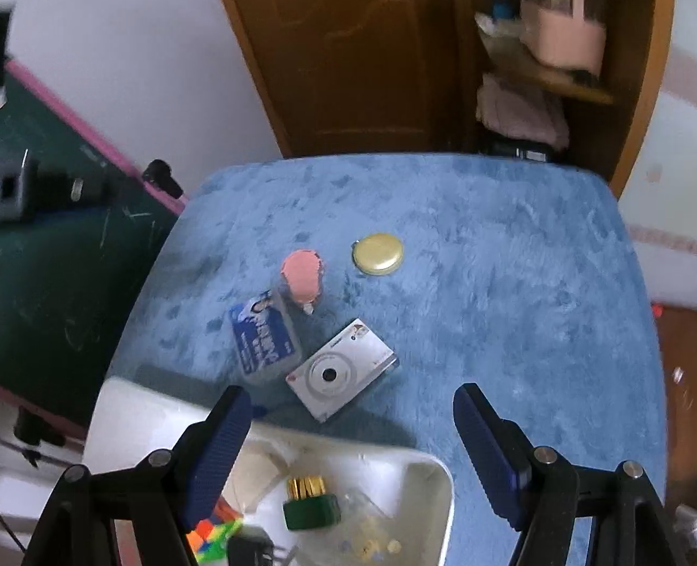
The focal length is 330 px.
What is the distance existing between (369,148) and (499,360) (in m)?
1.354

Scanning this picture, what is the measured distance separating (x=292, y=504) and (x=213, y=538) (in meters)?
0.088

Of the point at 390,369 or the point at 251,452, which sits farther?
the point at 390,369

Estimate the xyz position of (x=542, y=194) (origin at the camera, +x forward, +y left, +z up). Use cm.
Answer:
(36.7, -25.2, 11.9)

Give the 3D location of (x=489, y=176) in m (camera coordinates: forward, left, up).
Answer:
(0.401, -0.189, 0.145)

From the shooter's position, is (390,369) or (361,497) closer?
(361,497)

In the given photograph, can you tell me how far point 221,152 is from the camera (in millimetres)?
1135

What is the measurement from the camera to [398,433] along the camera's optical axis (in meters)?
0.256

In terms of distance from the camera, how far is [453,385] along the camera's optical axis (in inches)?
10.58

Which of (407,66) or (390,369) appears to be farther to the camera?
(407,66)

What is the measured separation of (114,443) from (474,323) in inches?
14.93

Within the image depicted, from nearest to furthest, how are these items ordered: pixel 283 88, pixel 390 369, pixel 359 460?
pixel 359 460 → pixel 390 369 → pixel 283 88

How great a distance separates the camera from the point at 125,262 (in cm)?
52.5

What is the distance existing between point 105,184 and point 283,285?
0.262 m

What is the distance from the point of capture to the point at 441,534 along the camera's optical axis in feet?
0.484

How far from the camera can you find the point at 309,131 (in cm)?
142.6

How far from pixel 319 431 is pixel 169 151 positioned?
3.275 feet

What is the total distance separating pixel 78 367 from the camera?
0.417 meters

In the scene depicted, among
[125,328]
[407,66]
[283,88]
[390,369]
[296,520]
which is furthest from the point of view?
[283,88]

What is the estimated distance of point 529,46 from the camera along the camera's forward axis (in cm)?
58.1

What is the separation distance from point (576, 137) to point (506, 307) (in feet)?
2.599

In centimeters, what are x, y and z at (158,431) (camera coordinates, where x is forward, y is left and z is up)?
(29.2, 21.1, -16.0)

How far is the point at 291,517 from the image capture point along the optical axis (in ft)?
0.651
